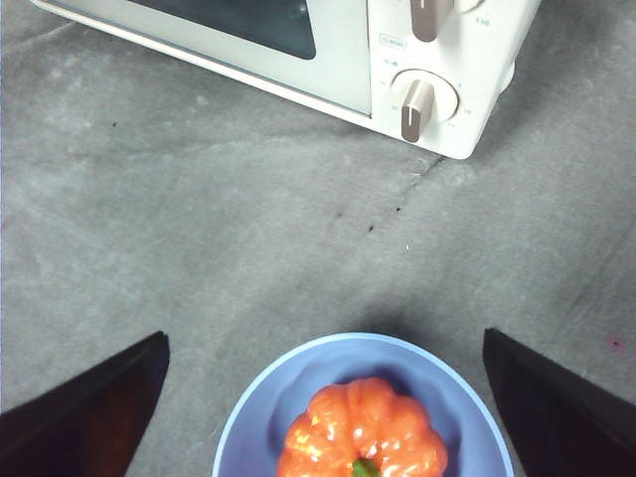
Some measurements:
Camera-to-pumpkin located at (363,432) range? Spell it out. Eight inches
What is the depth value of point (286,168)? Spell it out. Twelve inches
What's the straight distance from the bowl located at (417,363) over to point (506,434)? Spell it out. Three inches
